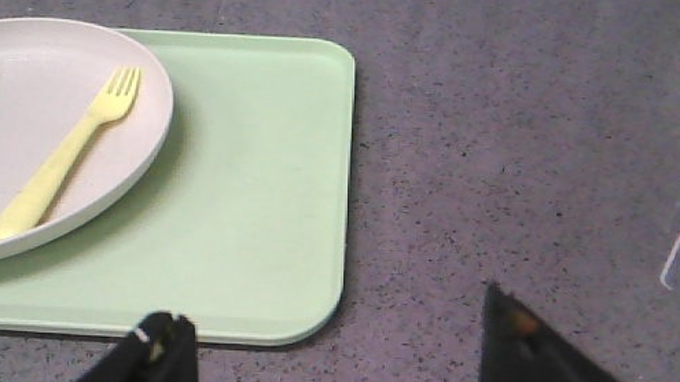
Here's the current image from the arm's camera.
[request] Pushing the fork at (113, 102) rightward: does that bring it nearer the image centre?
[reply] yes
[request] Suppose someone pokes the light-green tray at (225, 239) so it slides left in the picture; does it go away from the centre or toward the centre of the frame?
[reply] away from the centre
